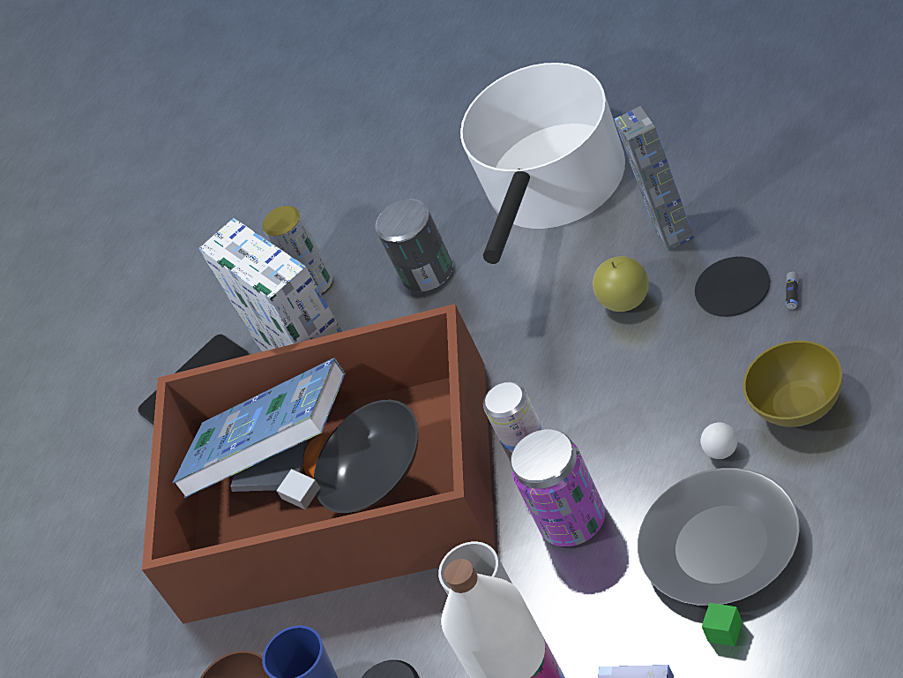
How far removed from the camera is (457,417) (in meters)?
2.457

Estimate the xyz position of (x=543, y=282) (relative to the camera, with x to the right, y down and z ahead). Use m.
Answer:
(0.120, -0.074, 2.721)

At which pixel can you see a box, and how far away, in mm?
(654,177), 2594 mm

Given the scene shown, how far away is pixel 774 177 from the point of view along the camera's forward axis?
2708 mm

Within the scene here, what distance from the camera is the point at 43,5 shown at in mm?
3500

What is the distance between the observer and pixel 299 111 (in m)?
3.105

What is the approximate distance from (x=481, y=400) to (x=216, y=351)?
1.398 ft

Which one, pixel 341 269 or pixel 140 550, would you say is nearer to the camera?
pixel 140 550

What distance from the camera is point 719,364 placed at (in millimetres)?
2539

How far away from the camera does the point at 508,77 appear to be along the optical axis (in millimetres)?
2830

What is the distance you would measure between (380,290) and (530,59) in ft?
1.471

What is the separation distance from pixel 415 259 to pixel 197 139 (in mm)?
565

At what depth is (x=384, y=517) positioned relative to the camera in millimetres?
2401

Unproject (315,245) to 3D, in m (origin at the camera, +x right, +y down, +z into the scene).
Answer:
(-0.183, -0.125, 2.798)

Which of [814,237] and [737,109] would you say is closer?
[814,237]

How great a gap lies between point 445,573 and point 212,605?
1.764ft

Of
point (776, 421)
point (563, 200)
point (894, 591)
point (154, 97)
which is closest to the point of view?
point (894, 591)

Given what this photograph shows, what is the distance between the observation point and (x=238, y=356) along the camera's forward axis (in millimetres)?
2802

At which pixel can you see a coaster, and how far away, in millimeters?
(732, 286), 2607 millimeters
